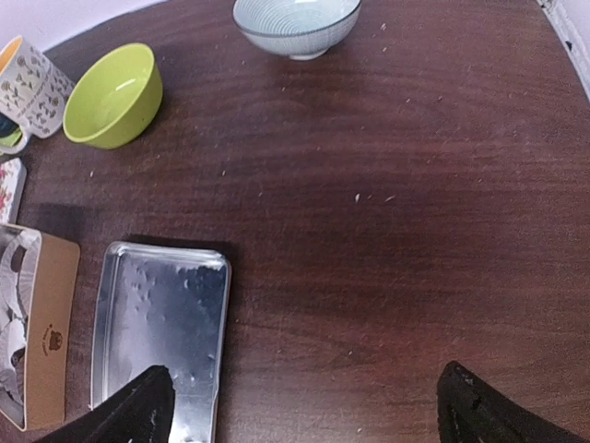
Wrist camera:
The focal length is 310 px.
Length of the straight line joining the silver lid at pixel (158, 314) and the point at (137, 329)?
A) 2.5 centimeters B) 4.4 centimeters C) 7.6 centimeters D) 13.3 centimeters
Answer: A
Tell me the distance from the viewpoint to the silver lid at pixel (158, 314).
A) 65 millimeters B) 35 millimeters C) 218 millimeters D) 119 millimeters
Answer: C
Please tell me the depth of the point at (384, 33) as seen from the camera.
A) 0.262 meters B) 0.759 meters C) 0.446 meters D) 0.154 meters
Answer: A
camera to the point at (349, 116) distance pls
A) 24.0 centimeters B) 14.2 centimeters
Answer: A
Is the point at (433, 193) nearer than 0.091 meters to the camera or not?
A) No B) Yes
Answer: A
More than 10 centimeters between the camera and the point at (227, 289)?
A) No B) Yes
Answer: B
